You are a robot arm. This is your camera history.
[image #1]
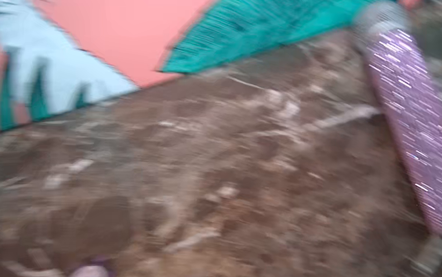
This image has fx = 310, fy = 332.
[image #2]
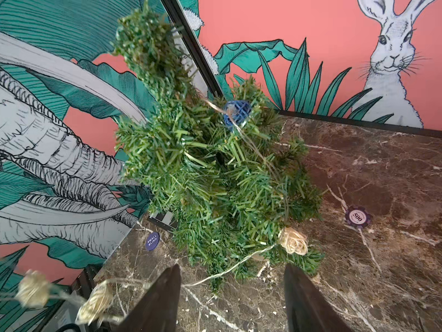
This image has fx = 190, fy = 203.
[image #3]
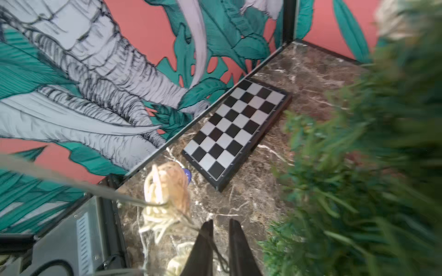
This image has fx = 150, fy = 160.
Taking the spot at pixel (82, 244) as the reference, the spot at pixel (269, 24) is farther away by 82 mm.
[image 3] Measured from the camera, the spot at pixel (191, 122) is 548 mm away.
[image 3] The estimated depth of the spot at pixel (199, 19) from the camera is 359 mm.
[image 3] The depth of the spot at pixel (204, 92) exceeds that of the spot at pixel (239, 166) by 129 mm.
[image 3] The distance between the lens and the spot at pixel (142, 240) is 362 mm.
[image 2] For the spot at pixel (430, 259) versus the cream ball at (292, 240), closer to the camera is the cream ball at (292, 240).
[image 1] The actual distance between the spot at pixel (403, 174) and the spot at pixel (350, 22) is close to 266 mm.
